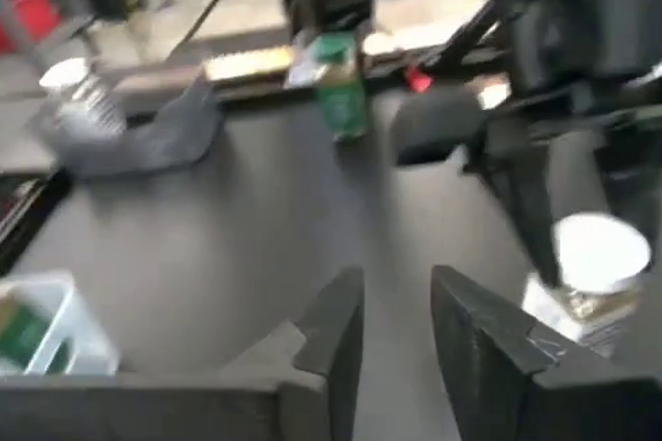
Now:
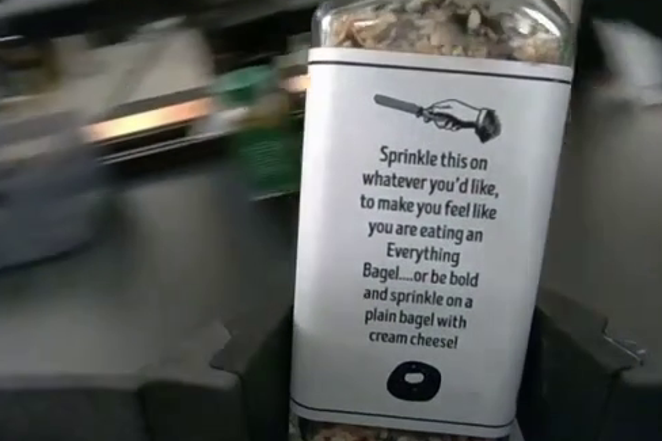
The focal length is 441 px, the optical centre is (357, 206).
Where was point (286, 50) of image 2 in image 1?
[369, 14]
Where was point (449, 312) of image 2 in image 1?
moved
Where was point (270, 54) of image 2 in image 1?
[356, 18]
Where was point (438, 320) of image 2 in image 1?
moved
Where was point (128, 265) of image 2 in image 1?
[239, 176]
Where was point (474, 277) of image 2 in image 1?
moved
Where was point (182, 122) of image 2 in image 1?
[276, 70]
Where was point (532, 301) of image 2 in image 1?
moved
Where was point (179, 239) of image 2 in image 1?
[276, 162]
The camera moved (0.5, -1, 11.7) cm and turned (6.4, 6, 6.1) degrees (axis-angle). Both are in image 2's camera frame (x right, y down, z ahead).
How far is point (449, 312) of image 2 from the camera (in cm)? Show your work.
In image 1: it moved, so can't triangulate
Depth by eye ≈ 7.6 cm
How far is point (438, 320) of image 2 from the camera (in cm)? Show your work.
In image 1: it moved, so can't triangulate
Depth by eye ≈ 7.7 cm
